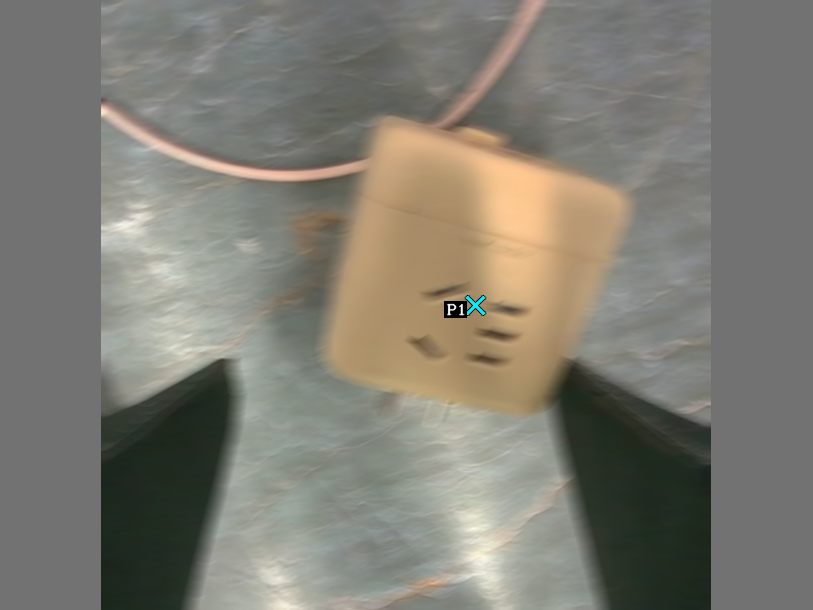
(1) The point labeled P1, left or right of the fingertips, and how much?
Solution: 1.8 cm right
